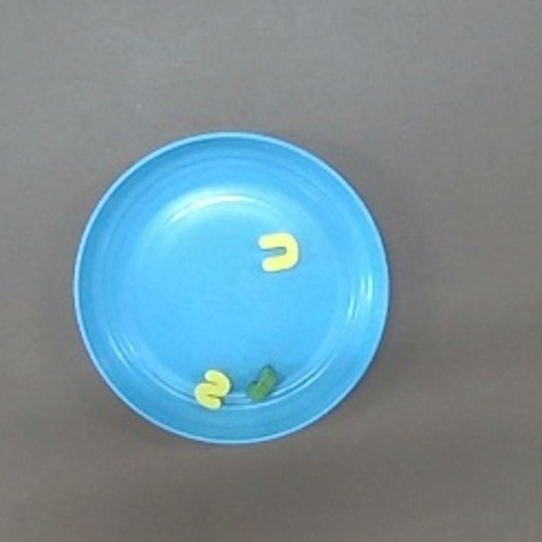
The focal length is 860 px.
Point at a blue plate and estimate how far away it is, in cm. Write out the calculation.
Location: (179, 300)
Edges: (76, 287), (386, 287)
Apparent span = 386 - 76 = 310 px
Real span ~ 19.6 cm
Depth = focal length * real span / apparent span = 860 * 19.6 / 310 = 54.4 cm
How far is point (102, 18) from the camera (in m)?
0.536
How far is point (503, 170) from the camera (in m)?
0.549
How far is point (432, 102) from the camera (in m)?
0.543
